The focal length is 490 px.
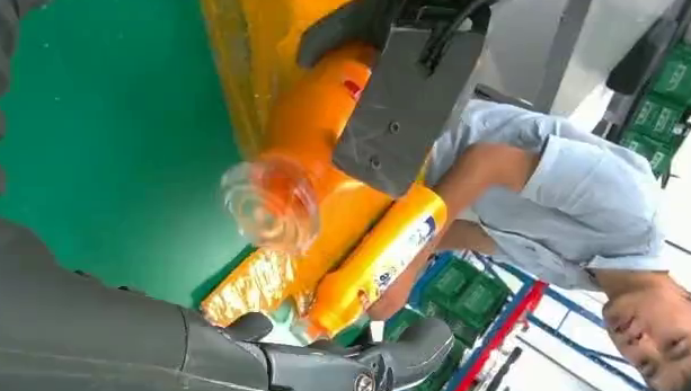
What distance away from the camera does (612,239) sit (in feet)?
2.704

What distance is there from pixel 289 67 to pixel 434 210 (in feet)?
1.102

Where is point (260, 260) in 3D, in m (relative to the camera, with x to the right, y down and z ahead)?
(-0.089, 0.069, 0.509)

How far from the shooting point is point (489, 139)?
917mm

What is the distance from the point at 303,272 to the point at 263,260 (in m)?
0.092

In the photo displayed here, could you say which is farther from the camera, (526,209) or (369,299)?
(526,209)

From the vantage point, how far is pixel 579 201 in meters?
0.791

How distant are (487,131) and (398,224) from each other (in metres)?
0.371

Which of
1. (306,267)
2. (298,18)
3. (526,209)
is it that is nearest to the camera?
(298,18)

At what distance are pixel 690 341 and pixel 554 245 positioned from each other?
0.833ft

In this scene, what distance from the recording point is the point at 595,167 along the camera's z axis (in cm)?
77.1

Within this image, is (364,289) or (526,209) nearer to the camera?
(364,289)

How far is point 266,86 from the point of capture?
15.72 inches

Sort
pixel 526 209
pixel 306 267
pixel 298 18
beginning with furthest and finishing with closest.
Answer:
pixel 526 209 > pixel 306 267 > pixel 298 18

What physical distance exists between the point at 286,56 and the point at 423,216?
0.334 m

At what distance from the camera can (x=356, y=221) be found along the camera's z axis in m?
0.639

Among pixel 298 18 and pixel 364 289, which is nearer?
pixel 298 18

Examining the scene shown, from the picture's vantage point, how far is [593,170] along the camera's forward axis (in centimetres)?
77.1

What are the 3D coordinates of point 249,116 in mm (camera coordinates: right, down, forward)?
(-78, -64, 401)

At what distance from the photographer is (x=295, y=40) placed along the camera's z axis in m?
0.400

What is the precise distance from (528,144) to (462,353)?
1785mm

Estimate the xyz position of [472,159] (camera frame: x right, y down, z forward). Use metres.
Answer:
(0.202, -0.056, 0.784)

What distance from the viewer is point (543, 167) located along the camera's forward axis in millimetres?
778
